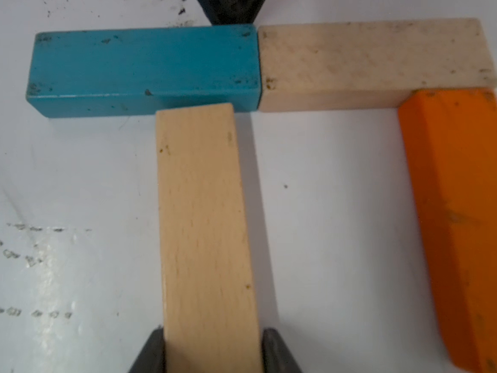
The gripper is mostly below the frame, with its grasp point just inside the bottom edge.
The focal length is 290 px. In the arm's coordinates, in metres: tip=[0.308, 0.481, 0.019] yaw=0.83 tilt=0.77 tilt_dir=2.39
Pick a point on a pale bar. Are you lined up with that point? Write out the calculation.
Pale bar: at (207, 250)
Spot straight below the gripper: (214, 348)
Error right in the image ≈ -0.002 m
Error up in the image ≈ 0.028 m
Image right, in the arm's axes = (cos(yaw), sin(yaw)) = (cos(0.83), sin(0.83)) = (0.675, 0.738)
Image up, in the arm's axes = (-sin(yaw), cos(yaw)) = (-0.738, 0.675)
Move = error right × image right + error up × image up = -0.002 × (0.675, 0.738) + 0.028 × (-0.738, 0.675) = (-0.022, 0.017) m
Target = tip + move = (0.308, 0.481) + (-0.022, 0.017) = (0.286, 0.498) m
Distance to move = √((-0.022)² + 0.017²) = 0.028 m
Lined up (within 0.02 m)? 0.028 ≥ 0.02, so no
